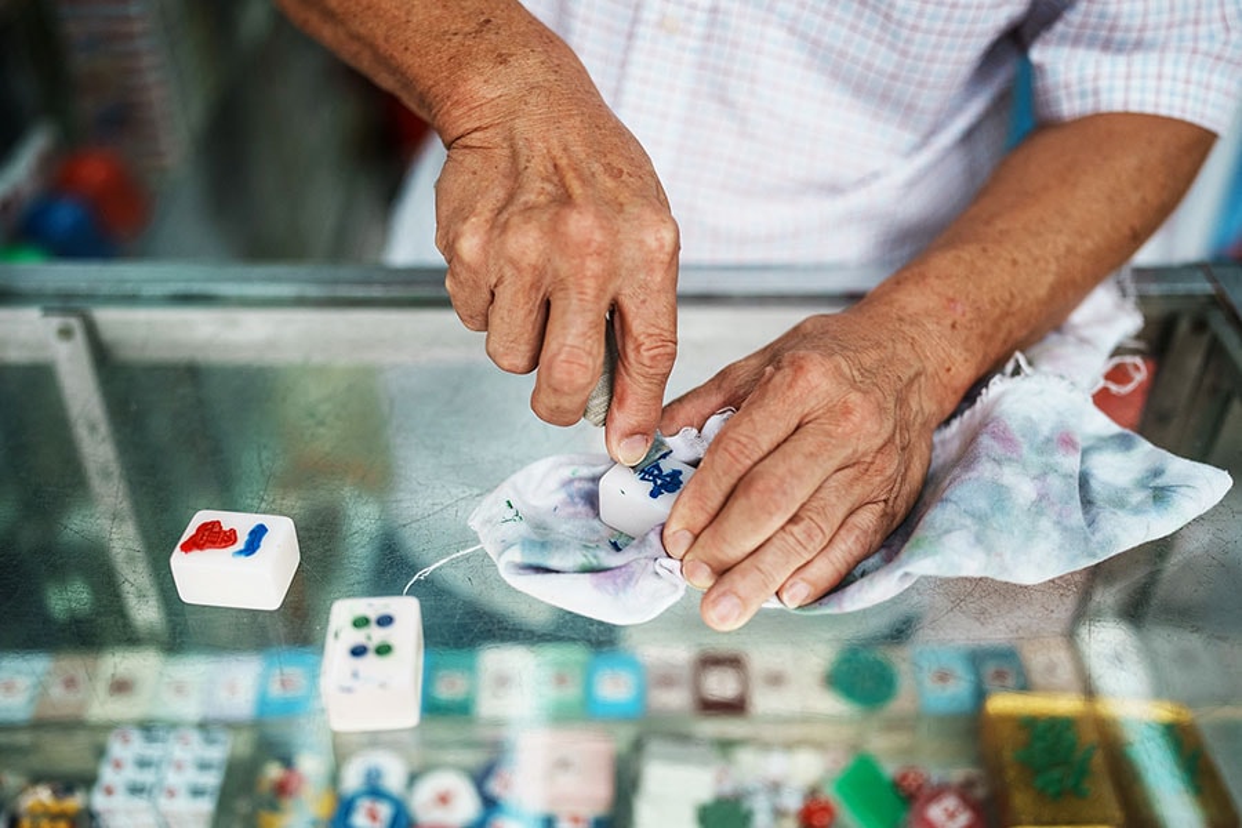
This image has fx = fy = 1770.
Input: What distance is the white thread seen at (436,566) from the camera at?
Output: Around 70.1cm.
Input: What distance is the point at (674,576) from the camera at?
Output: Around 69.3cm.
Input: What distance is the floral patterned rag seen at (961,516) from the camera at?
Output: Around 70.2cm.
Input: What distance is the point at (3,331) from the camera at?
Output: Around 82.7cm.
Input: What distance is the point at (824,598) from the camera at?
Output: Around 69.5cm.
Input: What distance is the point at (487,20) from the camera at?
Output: Around 75.5cm.
